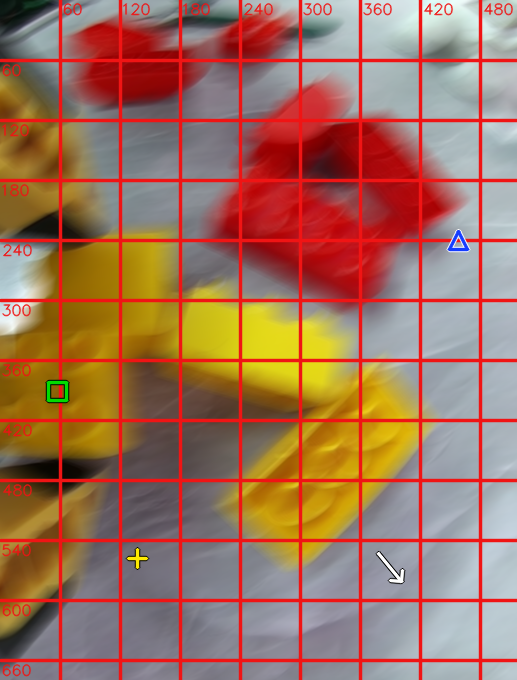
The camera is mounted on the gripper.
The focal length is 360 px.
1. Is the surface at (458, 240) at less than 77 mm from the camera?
no
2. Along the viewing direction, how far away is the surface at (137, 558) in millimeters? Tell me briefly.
Approximately 103 mm.
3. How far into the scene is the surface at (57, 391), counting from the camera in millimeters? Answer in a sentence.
I'd say 79 mm.
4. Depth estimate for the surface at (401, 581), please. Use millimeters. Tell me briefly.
117 mm.
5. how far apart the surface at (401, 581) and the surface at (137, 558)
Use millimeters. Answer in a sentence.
I get 107 mm.
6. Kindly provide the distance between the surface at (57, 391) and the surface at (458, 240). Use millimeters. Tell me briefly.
Best guess: 194 mm.
